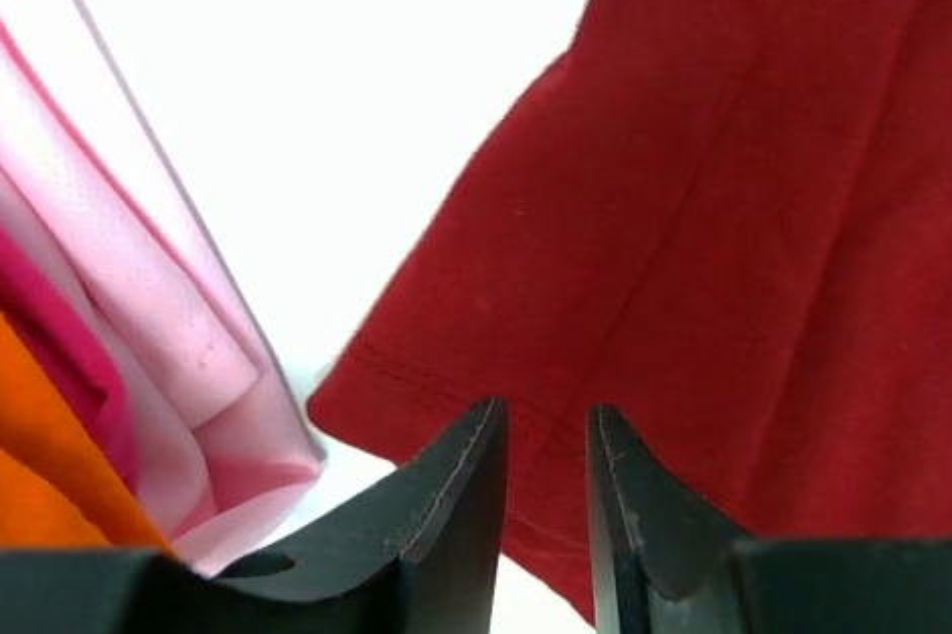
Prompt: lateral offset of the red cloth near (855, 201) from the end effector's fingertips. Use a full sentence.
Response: Taken left-right from the claw, the red cloth near (855, 201) is located 58 millimeters to the right.

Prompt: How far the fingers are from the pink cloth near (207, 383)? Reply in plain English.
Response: Straight-line range from the fingertips to the pink cloth near (207, 383): 76 millimeters.

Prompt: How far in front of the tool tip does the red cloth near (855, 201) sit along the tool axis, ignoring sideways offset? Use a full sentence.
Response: The approach-axis offset between the TCP and the red cloth near (855, 201) is 30 millimeters.

